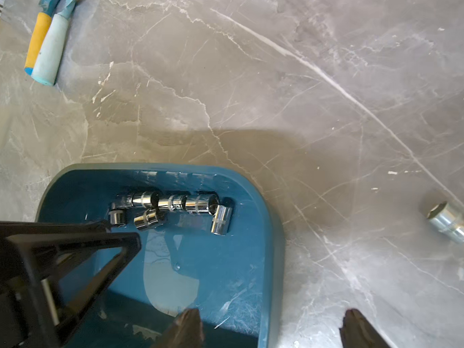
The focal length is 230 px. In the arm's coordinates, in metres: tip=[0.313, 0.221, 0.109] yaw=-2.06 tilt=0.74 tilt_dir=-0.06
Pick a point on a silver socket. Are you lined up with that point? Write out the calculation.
Silver socket: pixel (444, 215)
Where the gripper would land, going straight down: (309, 280)
Error right in the image ≈ 0.093 m
Error up in the image ≈ 0.046 m
Image right, in the arm's axes = (cos(yaw), sin(yaw)) = (cos(-2.06), sin(-2.06)) = (-0.470, -0.883)
Image up, in the arm's axes = (-sin(yaw), cos(yaw)) = (0.883, -0.470)
Move = error right × image right + error up × image up = 0.093 × (-0.470, -0.883) + 0.046 × (0.883, -0.470) = (-0.003, -0.104) m
Target = tip + move = (0.313, 0.221) + (-0.003, -0.104) = (0.310, 0.117) m
Distance to move = √((-0.003)² + (-0.104)²) = 0.104 m
Lined up (within 0.02 m)? 0.104 ≥ 0.02, so no
